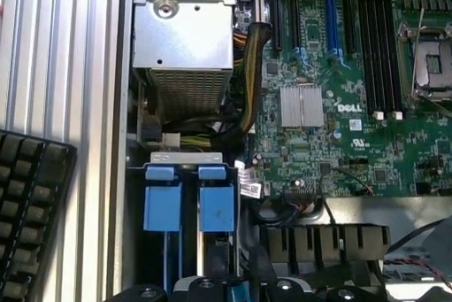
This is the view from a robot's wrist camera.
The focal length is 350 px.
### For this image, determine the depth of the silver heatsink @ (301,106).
35.5 centimeters

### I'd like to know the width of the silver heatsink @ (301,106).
4.3 centimeters

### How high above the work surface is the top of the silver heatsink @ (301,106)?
3.0 centimeters

